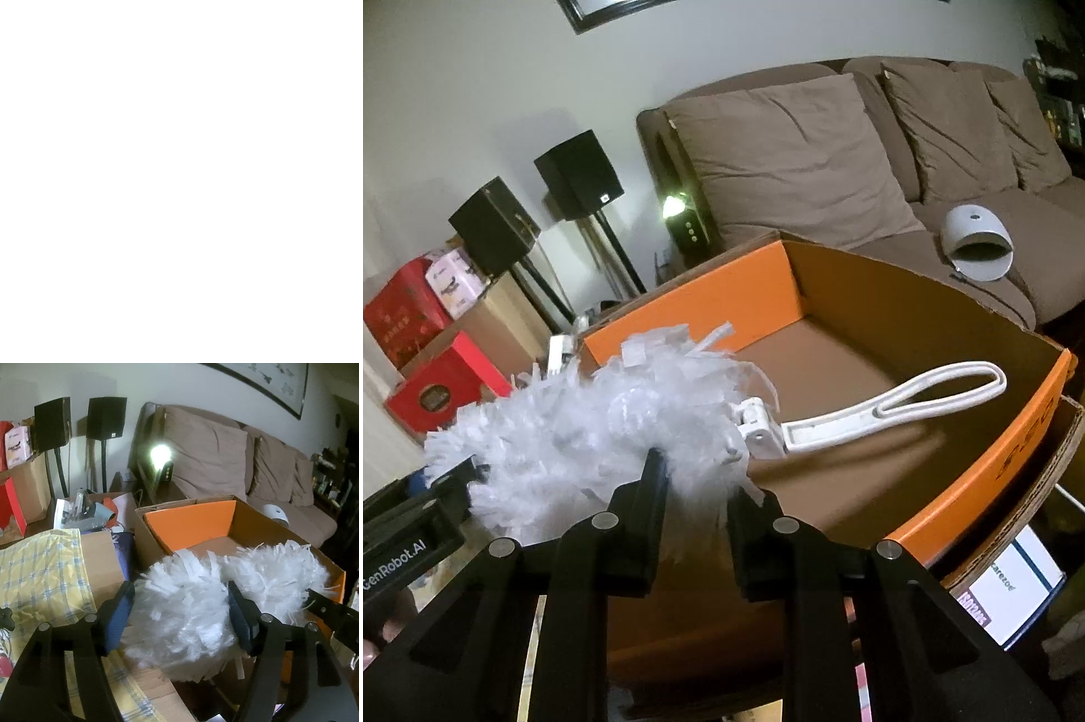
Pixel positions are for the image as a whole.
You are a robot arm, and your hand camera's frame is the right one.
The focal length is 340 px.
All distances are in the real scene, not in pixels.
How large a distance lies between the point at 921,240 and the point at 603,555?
34.73 inches

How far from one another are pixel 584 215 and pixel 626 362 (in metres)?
0.84

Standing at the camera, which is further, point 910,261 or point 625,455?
point 910,261

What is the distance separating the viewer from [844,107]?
0.70 m

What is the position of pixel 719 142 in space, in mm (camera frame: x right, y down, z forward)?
(0, -524, 697)

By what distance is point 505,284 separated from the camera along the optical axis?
0.78 meters

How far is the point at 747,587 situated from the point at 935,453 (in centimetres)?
18.0

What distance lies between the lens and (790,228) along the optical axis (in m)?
0.72

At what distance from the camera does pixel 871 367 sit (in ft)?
0.90

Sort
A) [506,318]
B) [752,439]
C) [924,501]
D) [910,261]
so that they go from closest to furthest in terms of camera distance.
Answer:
[752,439], [924,501], [910,261], [506,318]

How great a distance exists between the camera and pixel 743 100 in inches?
26.87

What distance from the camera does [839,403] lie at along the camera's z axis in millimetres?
258

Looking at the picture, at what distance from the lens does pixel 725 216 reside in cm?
74.1

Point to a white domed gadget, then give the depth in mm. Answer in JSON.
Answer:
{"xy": [977, 250], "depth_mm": 553}

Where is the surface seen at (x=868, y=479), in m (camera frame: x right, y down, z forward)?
(0.093, 0.074, 0.193)

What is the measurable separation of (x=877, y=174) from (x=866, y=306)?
69.8 cm

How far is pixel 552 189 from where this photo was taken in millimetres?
773

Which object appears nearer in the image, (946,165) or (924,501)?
(924,501)
